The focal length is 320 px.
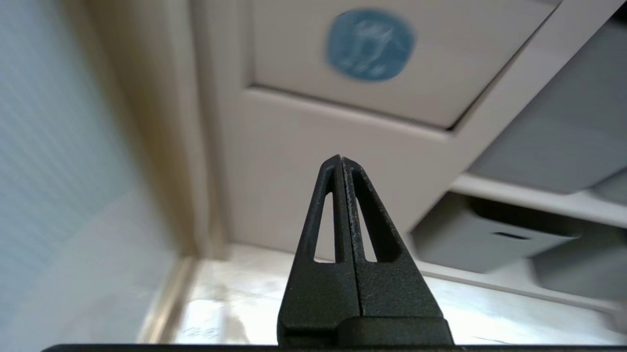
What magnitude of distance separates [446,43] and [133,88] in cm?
37.8

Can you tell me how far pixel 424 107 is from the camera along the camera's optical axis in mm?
438

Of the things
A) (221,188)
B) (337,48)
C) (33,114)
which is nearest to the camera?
(33,114)

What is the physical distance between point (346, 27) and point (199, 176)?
368 millimetres

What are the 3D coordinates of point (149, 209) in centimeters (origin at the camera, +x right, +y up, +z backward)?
(-29.1, -5.2, -56.8)

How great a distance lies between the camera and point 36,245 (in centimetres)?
32.8

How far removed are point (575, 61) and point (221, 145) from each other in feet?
1.713

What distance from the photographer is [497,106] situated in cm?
40.0

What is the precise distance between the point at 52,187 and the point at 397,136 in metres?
0.433

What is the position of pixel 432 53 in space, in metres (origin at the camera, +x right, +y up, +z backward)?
(0.139, 0.148, -0.367)

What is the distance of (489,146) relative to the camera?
1.678 feet

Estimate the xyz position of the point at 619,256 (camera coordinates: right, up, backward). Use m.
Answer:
(0.690, -0.171, -0.705)

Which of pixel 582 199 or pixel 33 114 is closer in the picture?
pixel 33 114

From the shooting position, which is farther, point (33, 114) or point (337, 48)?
point (337, 48)

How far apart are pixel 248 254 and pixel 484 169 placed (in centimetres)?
63.6

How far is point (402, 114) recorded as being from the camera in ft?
1.506

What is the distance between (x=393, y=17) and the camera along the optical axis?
337 mm

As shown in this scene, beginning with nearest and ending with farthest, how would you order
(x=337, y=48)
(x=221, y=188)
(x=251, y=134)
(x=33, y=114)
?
1. (x=33, y=114)
2. (x=337, y=48)
3. (x=251, y=134)
4. (x=221, y=188)

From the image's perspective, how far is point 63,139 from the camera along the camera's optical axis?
0.327 metres

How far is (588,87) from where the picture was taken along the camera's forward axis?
38.7cm

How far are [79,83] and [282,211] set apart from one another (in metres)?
0.489

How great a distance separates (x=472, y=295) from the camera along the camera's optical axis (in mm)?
929

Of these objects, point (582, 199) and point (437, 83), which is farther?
point (582, 199)
